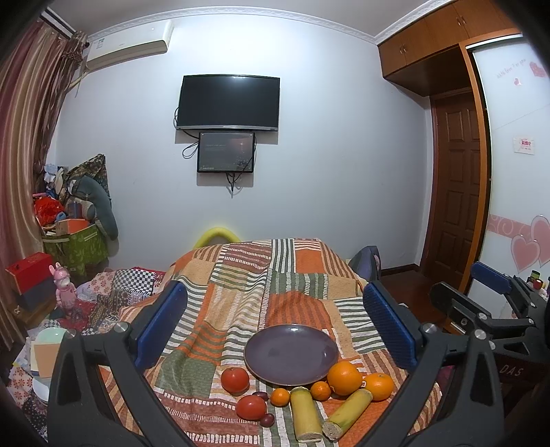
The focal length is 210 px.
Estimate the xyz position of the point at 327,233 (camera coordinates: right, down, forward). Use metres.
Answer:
(0.420, 0.095, 1.692)

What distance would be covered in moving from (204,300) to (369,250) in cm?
140.9

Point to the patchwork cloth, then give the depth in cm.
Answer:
(296,275), 71.2 cm

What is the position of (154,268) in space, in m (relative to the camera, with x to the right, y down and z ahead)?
(-0.961, 0.370, 1.449)

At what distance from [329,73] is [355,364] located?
188.9cm

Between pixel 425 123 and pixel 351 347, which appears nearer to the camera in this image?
pixel 351 347

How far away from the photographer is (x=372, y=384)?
244 mm

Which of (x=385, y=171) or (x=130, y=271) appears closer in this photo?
(x=130, y=271)

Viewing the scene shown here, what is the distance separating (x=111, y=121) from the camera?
113.6 centimetres

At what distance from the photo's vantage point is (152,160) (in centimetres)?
129.5

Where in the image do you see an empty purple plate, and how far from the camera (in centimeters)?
[290, 354], 37.5 centimeters

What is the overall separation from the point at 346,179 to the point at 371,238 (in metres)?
0.609

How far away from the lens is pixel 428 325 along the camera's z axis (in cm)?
6.5

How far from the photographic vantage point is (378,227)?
5.894 ft

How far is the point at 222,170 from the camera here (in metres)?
1.349

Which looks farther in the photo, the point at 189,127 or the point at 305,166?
the point at 305,166

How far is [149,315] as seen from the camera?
0.251ft

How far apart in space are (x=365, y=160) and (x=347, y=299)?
1405mm

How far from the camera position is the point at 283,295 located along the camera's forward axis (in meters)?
0.588
